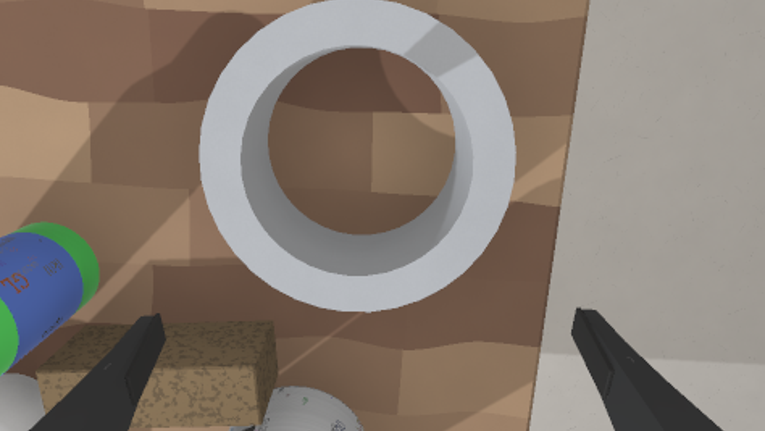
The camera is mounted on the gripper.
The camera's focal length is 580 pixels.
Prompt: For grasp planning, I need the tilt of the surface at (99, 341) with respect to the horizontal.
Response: ~90 deg.

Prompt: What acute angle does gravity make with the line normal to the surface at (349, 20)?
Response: ~0 deg.

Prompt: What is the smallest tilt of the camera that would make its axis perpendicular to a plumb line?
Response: ~75 deg.

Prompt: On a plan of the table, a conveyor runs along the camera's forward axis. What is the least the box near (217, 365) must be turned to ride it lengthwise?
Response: ~88 deg.

